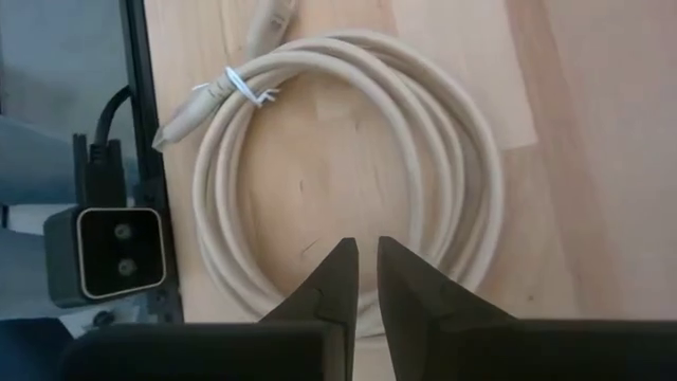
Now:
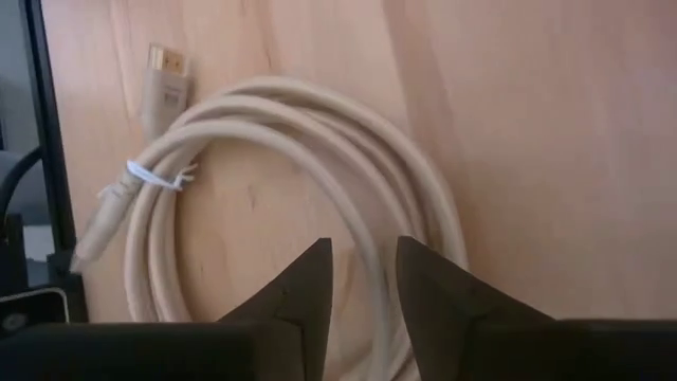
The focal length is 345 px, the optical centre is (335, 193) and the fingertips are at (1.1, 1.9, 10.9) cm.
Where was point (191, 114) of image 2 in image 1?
[297, 45]
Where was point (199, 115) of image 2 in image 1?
[303, 47]
